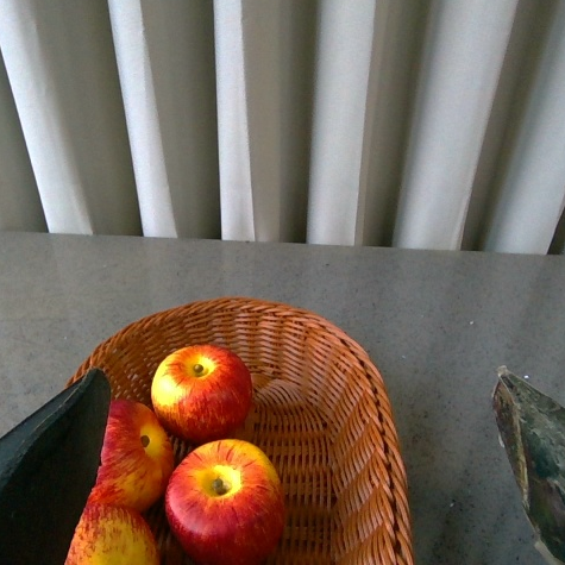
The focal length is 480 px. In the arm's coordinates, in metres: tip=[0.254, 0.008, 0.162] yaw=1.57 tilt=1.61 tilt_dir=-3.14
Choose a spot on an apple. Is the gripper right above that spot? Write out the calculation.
Apple: at (224, 496)
Where the gripper would land: below the image
Offset right in the image ≈ -0.022 m
Offset up in the image ≈ 0.096 m
Image right, in the arm's axes = (cos(yaw), sin(yaw)) = (cos(1.57), sin(1.57)) = (0.001, 1.000)
Image up, in the arm's axes = (-sin(yaw), cos(yaw)) = (-1.000, 0.001)
Move = offset right × image right + offset up × image up = -0.022 × (0.001, 1.000) + 0.096 × (-1.000, 0.001) = (-0.096, -0.022) m
New position = tip + move = (0.254, 0.008) + (-0.096, -0.022) = (0.158, -0.014) m
Length of the move = √((-0.096)² + (-0.022)²) = 0.098 m
Lined up (within 0.02 m)? 0.098 ≥ 0.02, so no
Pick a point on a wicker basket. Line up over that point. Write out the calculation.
Wicker basket: at (321, 421)
Where the gripper would land: below the image
Offset right in the image ≈ 0.050 m
Offset up in the image ≈ 0.208 m
Image right, in the arm's axes = (cos(yaw), sin(yaw)) = (cos(1.57), sin(1.57)) = (0.001, 1.000)
Image up, in the arm's axes = (-sin(yaw), cos(yaw)) = (-1.000, 0.001)
Move = offset right × image right + offset up × image up = 0.050 × (0.001, 1.000) + 0.208 × (-1.000, 0.001) = (-0.208, 0.050) m
New position = tip + move = (0.254, 0.008) + (-0.208, 0.050) = (0.046, 0.058) m
Length of the move = √((-0.208)² + 0.050²) = 0.214 m
Lined up before the move (within 0.02 m)? 0.214 ≥ 0.02, so no
